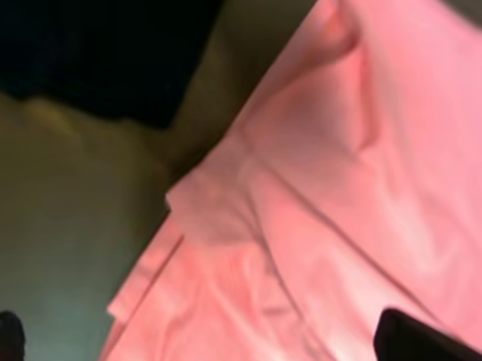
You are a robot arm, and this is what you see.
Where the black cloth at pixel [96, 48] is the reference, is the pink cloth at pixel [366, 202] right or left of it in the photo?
right

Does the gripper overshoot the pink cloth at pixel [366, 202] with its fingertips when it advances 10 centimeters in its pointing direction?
no

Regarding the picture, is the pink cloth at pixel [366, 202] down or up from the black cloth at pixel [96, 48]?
down

